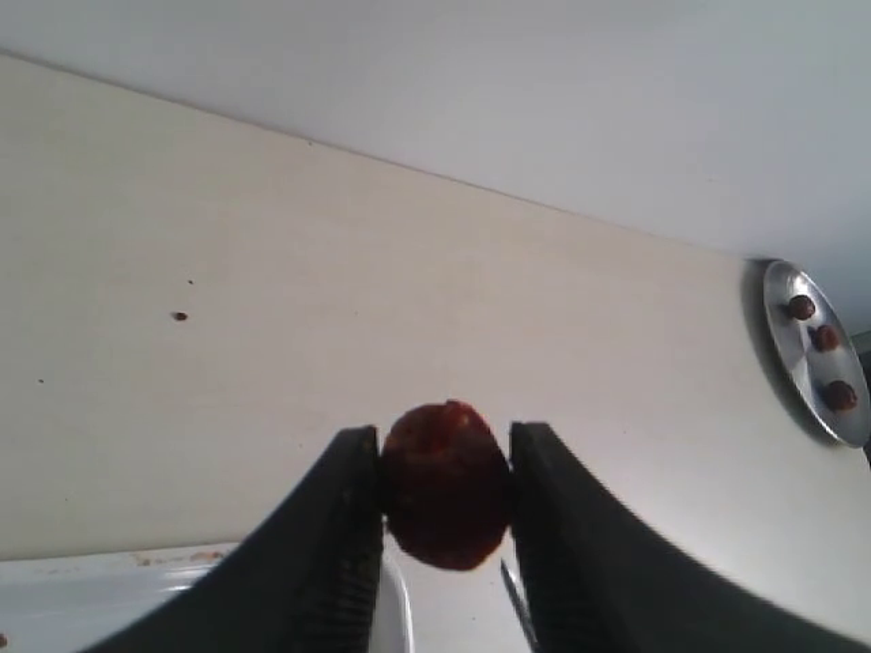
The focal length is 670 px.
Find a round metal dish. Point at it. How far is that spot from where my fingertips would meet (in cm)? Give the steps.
Where the fingertips would meet: at (441, 474), depth ~ 12.0 cm
Round metal dish: at (811, 367), depth ~ 72.9 cm
Forward = object depth - fingertip depth = 72.9 - 12.0 = 60.9 cm
Right of the fingertips ~ 40.7 cm
Down from the fingertips ~ 4.5 cm
Straight-line distance = sqrt(forward**2 + right**2 + down**2) = sqrt(60.9**2 + 40.7**2 + 4.5**2) = 73.4 cm
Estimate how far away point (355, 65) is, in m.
0.335
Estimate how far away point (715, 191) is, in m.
0.552
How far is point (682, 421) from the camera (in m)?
0.521
